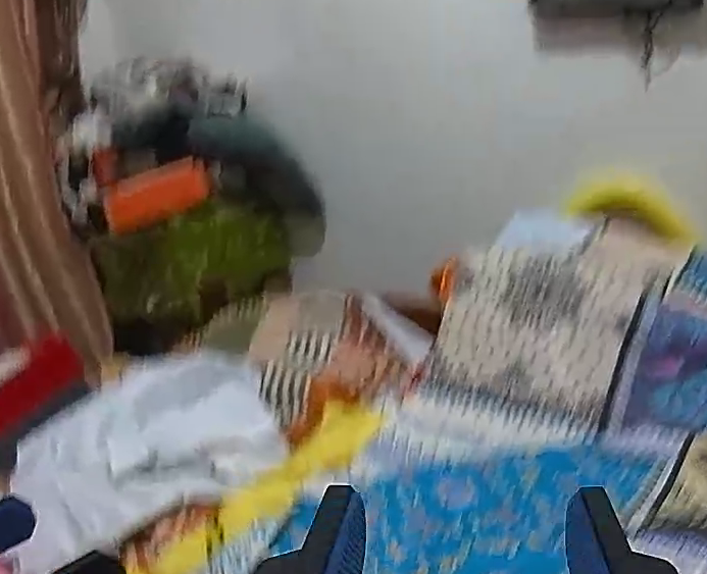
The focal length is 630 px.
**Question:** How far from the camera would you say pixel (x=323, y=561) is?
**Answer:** 8.9 cm

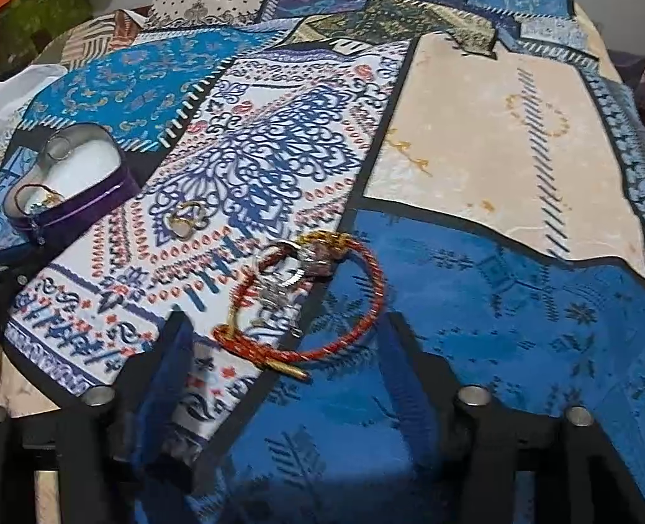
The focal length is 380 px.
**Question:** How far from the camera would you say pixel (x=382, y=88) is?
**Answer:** 22.2 cm

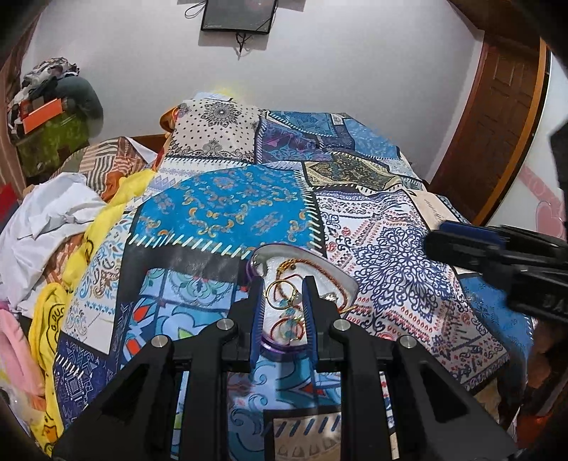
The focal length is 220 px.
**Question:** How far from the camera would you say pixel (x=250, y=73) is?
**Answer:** 108.3 cm

